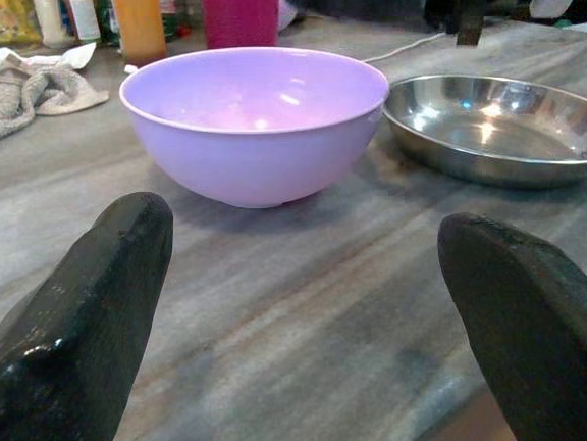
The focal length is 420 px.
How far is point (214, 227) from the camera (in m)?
0.215
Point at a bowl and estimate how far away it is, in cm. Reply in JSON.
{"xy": [268, 147], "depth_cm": 17.2}
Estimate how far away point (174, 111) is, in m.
0.259
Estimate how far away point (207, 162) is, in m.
0.182
